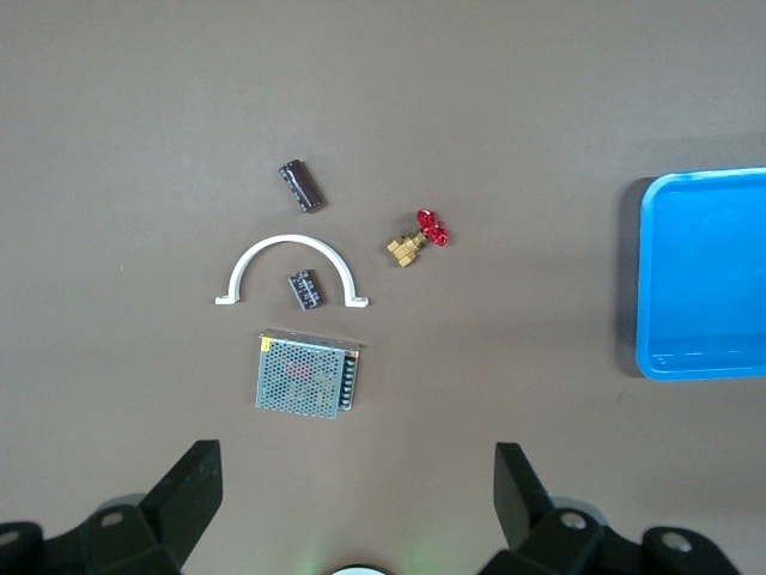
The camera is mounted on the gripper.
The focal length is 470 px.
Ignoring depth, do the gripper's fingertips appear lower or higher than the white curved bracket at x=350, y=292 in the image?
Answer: Lower
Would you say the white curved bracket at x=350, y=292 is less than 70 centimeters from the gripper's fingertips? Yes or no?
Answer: Yes
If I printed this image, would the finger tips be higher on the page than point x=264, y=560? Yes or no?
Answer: Yes
